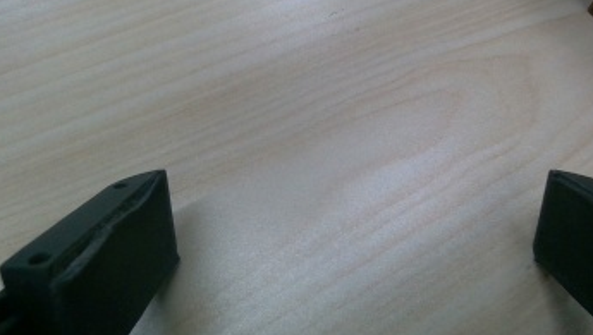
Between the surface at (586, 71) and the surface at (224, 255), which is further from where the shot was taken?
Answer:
surface at (586, 71)
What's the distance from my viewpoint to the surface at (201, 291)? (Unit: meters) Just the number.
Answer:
0.094
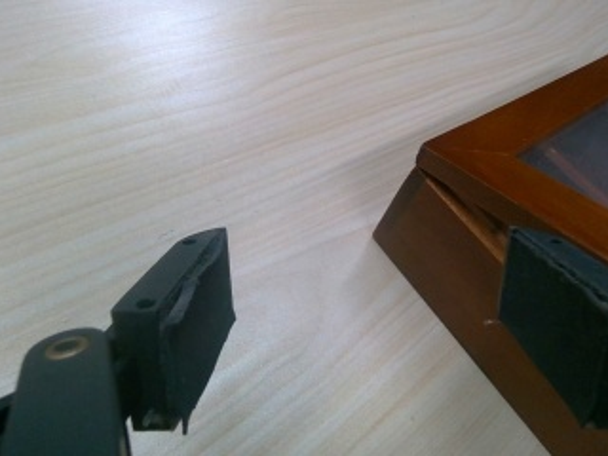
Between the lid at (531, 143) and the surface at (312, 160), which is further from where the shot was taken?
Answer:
surface at (312, 160)
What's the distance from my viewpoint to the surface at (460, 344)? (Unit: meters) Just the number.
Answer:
0.176
